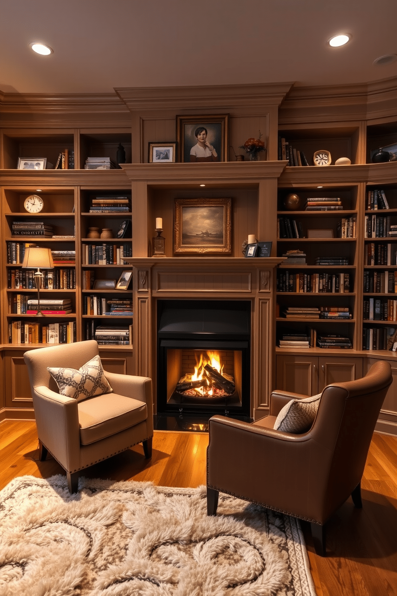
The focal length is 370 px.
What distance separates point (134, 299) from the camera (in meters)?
3.66

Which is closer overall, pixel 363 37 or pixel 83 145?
pixel 363 37

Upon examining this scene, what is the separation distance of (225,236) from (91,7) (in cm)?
208

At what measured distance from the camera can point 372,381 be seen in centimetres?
185

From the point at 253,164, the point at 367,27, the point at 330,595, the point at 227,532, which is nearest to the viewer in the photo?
the point at 330,595

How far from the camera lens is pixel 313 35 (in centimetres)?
268

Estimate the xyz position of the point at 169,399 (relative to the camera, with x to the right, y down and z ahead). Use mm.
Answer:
(-297, 1050, 3871)

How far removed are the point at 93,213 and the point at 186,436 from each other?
2.36 m

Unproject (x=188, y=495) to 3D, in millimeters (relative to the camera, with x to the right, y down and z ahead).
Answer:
(-65, 1262, 2385)

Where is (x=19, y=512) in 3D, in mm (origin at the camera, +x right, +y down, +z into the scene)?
(-1054, 1263, 2191)

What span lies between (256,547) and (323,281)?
2.52 meters

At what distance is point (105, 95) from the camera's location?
3.60m

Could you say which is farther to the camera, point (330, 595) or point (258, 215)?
point (258, 215)

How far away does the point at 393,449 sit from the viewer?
10.3 feet

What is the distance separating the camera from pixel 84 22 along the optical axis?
99.8 inches

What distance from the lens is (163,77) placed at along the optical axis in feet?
10.8

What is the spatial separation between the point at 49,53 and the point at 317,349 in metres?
3.44

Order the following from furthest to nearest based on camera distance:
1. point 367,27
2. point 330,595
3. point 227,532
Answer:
1. point 367,27
2. point 227,532
3. point 330,595

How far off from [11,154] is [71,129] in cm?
75

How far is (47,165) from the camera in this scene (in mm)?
3943

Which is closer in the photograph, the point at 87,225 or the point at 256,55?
the point at 256,55

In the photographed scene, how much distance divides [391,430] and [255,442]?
2.07 m

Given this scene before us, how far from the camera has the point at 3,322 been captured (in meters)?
3.83
